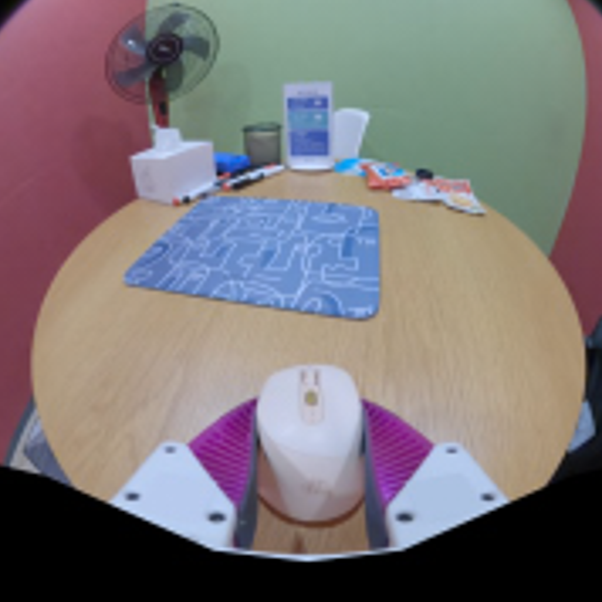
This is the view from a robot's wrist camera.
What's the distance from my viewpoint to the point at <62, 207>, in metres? Approximately 0.929 m.
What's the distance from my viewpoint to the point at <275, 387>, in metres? Approximately 0.139 m.
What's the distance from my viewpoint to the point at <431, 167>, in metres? Approximately 1.202 m.
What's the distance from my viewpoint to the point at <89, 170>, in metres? Approximately 1.017 m.
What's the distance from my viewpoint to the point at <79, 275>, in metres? Approximately 0.333 m.
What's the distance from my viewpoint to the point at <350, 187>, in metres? Approximately 0.530 m.
